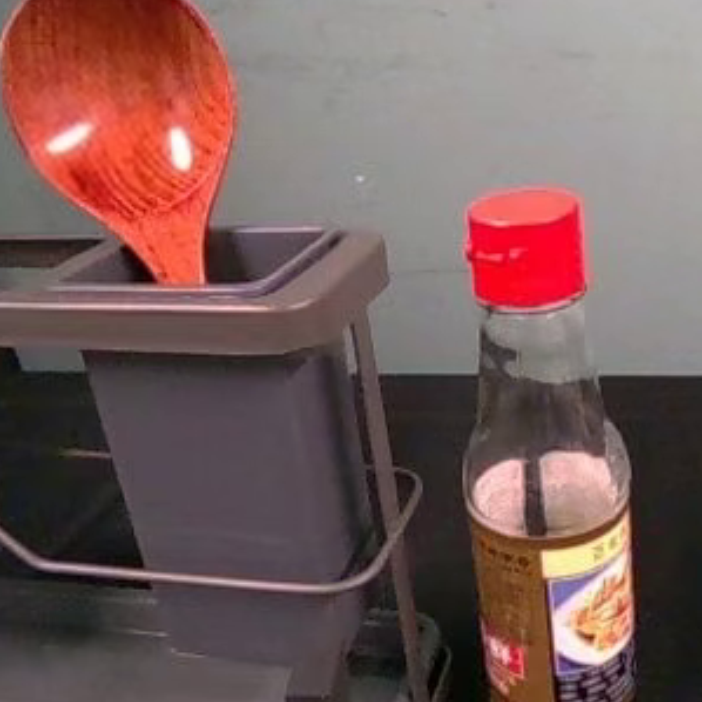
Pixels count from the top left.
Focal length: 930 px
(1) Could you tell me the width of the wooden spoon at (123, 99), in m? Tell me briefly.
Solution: About 0.069m, judging by the image.
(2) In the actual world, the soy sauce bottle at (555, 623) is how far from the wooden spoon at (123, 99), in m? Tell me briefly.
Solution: ~0.191m
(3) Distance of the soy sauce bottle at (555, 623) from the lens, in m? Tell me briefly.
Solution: Somewhere near 0.260m.
